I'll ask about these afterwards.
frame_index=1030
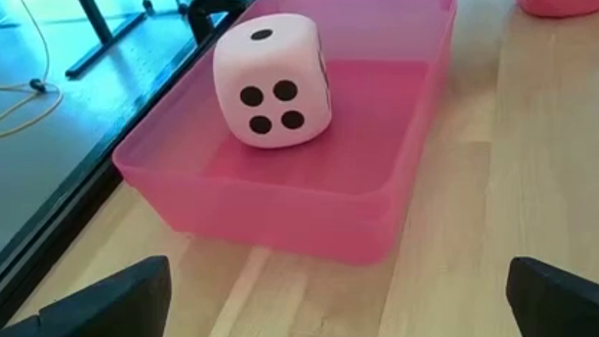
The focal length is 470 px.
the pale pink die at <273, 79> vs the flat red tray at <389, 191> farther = the pale pink die
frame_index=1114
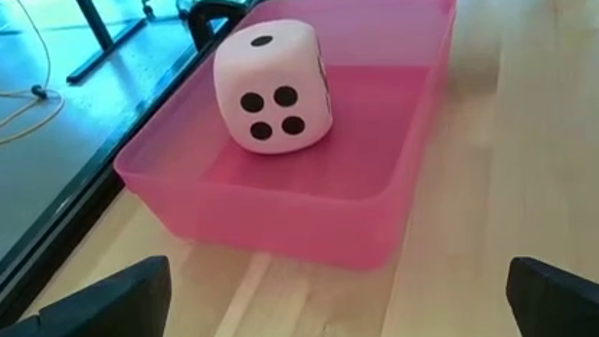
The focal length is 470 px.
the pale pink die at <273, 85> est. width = 8.1 centimetres
